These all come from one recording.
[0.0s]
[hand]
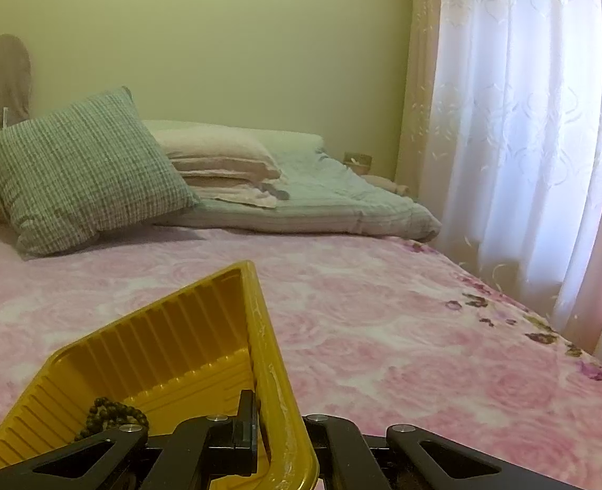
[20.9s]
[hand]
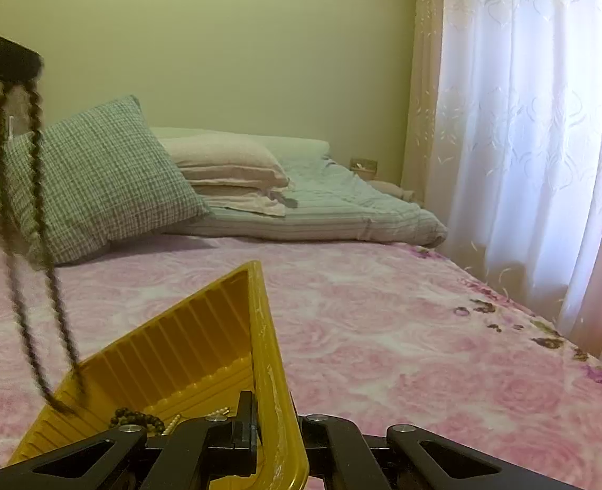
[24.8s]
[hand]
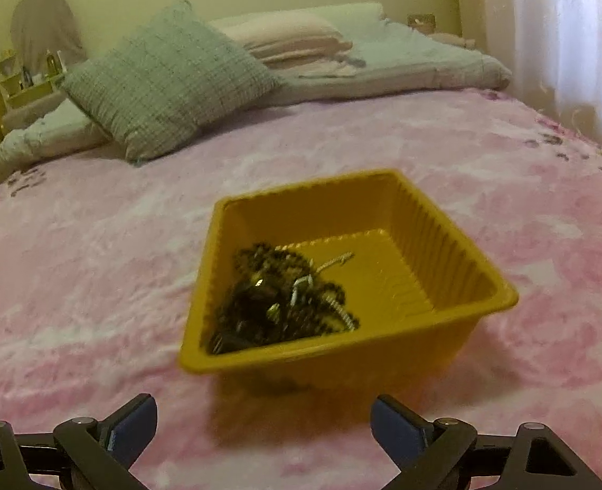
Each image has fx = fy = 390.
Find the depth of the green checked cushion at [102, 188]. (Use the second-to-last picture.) 27.8 in
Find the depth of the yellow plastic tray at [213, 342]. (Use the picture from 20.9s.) 11.6 in
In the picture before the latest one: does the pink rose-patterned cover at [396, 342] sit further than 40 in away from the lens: No
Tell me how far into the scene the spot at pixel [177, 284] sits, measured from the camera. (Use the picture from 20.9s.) 25.3 in
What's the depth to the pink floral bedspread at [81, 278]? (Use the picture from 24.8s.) 17.2 in
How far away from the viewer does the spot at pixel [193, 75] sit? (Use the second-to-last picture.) 75.6 in
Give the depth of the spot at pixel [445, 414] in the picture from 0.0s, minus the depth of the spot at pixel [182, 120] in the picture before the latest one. -64.0 in
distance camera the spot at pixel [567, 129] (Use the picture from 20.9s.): 44.0 in
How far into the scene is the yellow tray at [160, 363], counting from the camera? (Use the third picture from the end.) 12.3 in
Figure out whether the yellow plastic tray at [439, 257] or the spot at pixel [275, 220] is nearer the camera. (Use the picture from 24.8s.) The yellow plastic tray at [439, 257]
